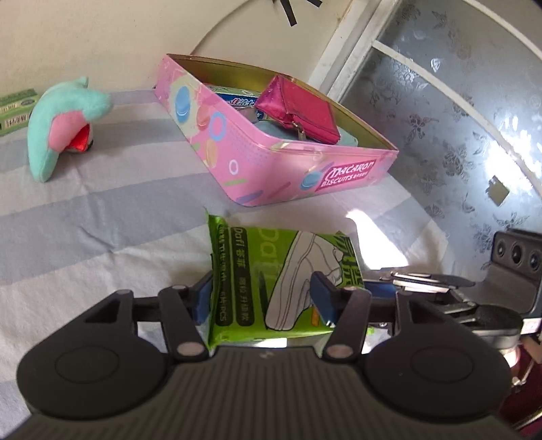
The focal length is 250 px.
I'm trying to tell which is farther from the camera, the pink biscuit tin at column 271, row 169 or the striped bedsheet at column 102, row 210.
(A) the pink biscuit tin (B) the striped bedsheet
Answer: (A)
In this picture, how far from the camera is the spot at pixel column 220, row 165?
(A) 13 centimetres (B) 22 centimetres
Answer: (B)
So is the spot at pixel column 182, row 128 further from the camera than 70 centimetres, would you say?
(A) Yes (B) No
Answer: (B)
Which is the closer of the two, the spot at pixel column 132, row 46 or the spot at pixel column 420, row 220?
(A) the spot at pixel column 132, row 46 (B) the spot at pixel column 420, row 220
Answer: (A)
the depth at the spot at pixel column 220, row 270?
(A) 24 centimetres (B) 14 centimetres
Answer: (B)
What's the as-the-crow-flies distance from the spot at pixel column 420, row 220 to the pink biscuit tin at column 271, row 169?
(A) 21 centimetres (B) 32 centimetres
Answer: (B)
